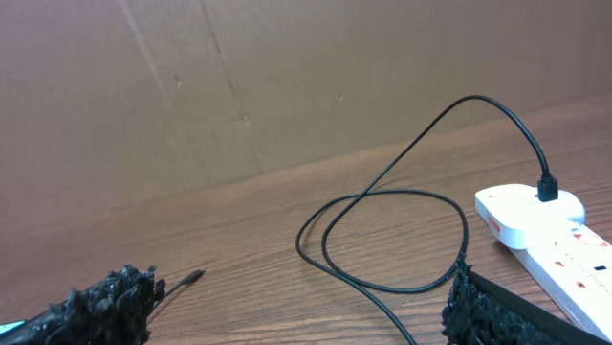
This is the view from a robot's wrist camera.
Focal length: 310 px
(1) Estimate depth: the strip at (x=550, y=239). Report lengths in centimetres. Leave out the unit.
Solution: 27.0
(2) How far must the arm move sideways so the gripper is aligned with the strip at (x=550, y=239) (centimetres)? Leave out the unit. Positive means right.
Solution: +21.6
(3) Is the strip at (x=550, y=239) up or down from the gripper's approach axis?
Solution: down
